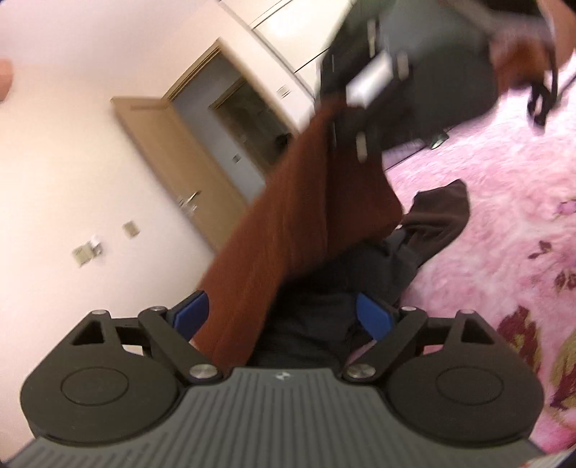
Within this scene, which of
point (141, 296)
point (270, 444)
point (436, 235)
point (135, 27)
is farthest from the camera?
point (135, 27)

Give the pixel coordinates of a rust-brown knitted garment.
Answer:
[288, 230]

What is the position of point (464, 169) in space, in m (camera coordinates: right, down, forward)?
(0.388, -0.129, 0.465)

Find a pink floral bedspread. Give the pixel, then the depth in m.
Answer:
[504,187], 0.298 m

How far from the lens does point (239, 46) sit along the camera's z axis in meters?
2.07

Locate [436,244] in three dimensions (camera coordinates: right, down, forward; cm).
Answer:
(19.6, 1.9, 29.9)

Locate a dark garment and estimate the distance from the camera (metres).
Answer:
[432,223], 0.339 metres

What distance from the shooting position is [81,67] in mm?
1471

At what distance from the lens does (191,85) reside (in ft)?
8.64

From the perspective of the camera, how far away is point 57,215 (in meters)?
1.03

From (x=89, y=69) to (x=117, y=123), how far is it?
68.8cm

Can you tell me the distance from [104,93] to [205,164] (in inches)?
47.80

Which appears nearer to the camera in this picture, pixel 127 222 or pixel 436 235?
pixel 436 235

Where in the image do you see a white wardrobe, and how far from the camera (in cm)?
(288, 28), 193.7 cm

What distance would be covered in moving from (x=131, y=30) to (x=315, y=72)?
176.1 centimetres

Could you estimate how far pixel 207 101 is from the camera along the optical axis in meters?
3.31

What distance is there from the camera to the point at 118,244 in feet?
4.25

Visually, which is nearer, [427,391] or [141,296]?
[427,391]

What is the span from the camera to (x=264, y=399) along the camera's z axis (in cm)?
5.1

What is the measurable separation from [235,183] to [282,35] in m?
2.23

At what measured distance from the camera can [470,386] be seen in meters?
0.04

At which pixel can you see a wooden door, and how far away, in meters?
(179, 155), 2.115 meters
